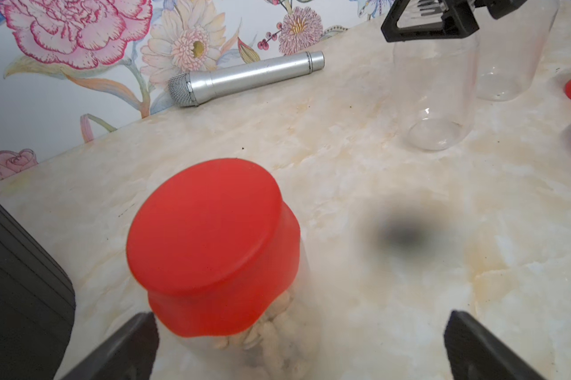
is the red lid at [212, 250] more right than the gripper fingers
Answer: No.
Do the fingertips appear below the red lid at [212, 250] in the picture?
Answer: Yes.
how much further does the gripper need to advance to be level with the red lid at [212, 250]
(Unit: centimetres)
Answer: 2.3
